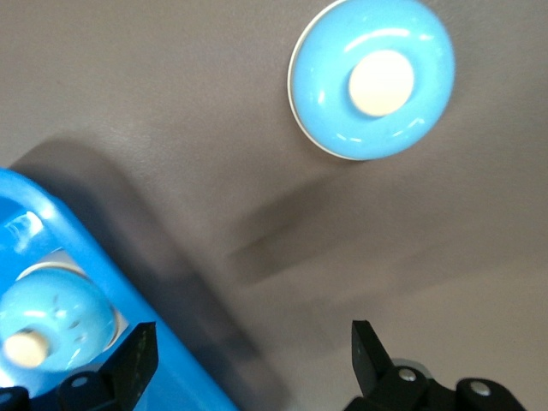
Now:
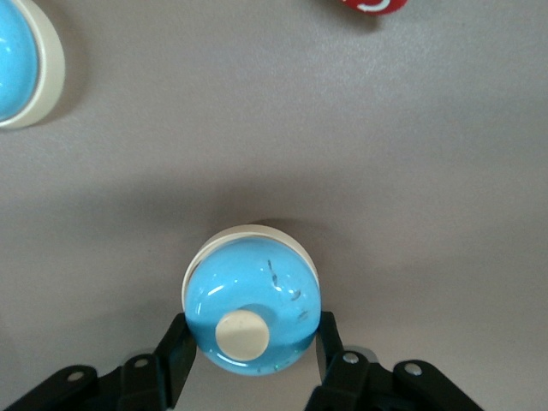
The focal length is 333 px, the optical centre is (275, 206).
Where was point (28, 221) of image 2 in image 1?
[407, 240]
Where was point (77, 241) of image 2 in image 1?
[461, 247]
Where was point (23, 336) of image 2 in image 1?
[406, 347]
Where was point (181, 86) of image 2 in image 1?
out of view
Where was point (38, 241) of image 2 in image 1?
[418, 257]
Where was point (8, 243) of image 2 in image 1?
[388, 267]
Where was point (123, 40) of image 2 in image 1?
[515, 11]
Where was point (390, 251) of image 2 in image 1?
out of view
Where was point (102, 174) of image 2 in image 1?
[489, 170]
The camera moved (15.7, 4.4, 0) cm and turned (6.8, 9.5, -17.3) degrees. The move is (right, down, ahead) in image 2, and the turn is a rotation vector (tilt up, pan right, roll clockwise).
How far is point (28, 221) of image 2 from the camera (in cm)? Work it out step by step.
Match in image 1: (407, 240)
Lens distortion: small
Without the rotation = (407, 240) rotated by (-6.8, -9.5, 17.3) degrees = (328, 307)
Disparity in x = 328 - 28 = 300 px
Pixels from centre = 328 - 275 = 53 px
Depth = (focal length * move right - pixels from centre * move ahead) / disparity = (333 * 15.7 - 53 * 0) / 300 = (5228.1 - 0) / 300 = 5228.1 / 300 = 17.4 cm
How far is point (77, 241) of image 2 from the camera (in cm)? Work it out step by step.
Match in image 1: (461, 247)
Lens distortion: small
Without the rotation = (461, 247) rotated by (-6.8, -9.5, 17.3) degrees = (374, 327)
Disparity in x = 374 - 77 = 297 px
Pixels from centre = 374 - 275 = 99 px
Depth = (focal length * move right - pixels from centre * move ahead) / disparity = (333 * 15.7 - 99 * 0) / 297 = (5228.1 - 0) / 297 = 5228.1 / 297 = 17.6 cm
